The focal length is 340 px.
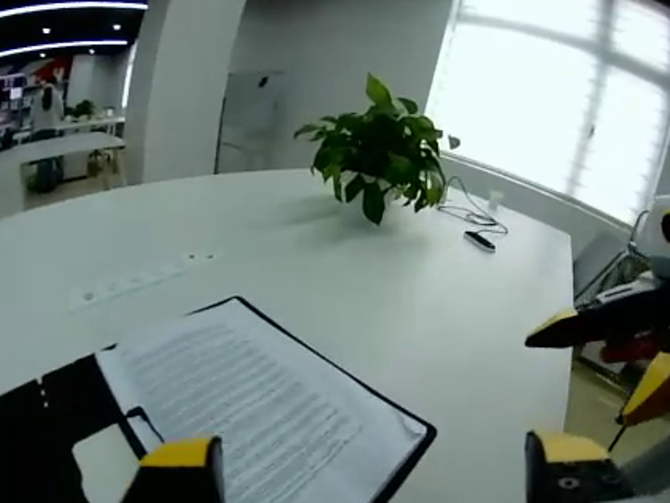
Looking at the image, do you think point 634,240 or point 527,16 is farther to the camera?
point 527,16

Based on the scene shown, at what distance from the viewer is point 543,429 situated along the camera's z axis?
0.295 meters

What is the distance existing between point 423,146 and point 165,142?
2.381 metres

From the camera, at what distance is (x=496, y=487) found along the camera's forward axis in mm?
227

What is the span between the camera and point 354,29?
2.456 m

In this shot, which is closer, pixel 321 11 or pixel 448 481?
pixel 448 481

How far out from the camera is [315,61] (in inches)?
107.00

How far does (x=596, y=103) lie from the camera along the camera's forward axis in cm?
158.3

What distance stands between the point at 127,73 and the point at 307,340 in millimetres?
7421

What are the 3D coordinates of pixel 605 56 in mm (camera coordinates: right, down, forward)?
(1771, -1440, 1435)

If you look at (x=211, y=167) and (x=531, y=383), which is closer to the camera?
(x=531, y=383)

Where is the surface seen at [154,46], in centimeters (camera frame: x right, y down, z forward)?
(-147.6, -165.6, 201.9)

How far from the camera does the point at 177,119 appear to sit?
7.983ft

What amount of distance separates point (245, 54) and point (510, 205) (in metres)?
3.103

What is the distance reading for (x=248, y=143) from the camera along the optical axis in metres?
3.351

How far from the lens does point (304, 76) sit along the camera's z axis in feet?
9.230

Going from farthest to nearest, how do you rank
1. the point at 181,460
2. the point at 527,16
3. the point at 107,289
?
1. the point at 527,16
2. the point at 107,289
3. the point at 181,460

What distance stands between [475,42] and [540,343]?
254.5cm

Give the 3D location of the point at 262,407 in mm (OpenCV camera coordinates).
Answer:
(-71, 142, 284)

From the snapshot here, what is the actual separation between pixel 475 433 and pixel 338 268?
1.249 feet

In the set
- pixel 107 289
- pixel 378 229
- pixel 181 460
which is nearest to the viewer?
pixel 181 460

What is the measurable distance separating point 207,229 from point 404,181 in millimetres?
447

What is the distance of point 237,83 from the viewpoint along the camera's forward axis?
10.487ft
